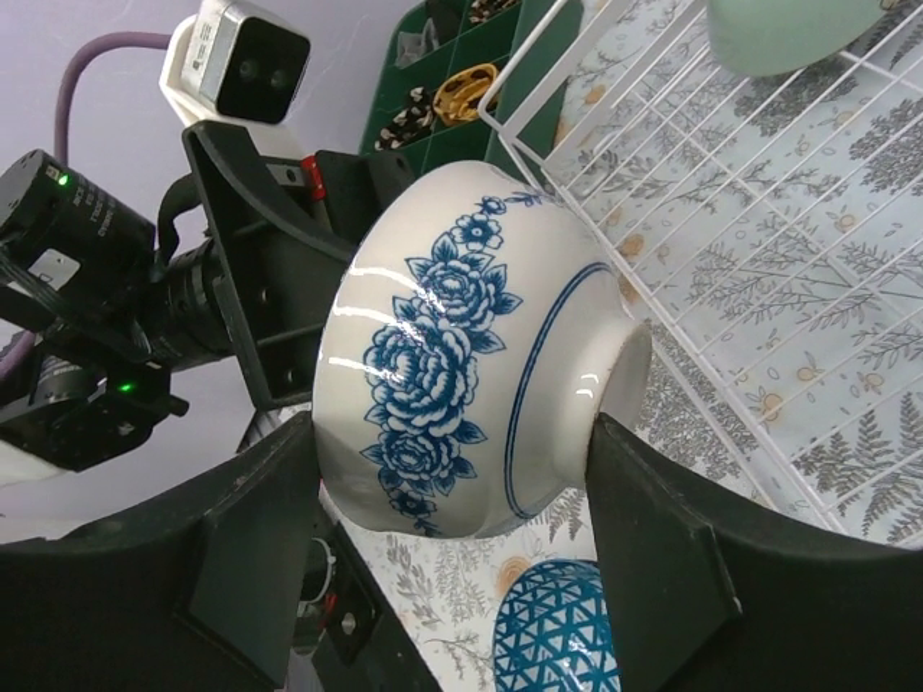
Width across the blue-and-white patterned bowl at pixel 479,342, please. In centimeters, please.
Answer: 6.6 centimetres
Is it the blue-and-white patterned bowl at pixel 479,342 or the blue patterned bowl at pixel 553,630 that's farther from the camera?
Answer: the blue patterned bowl
How far is the white dish rack at pixel 754,205 located from the pale green bowl at pixel 760,36? In centimeters, please.
Answer: 10.2 centimetres
As seen in the photo, which lies farther from the camera: the dark green compartmented tray at pixel 488,42 or the pale green bowl at pixel 760,36?
Answer: the dark green compartmented tray
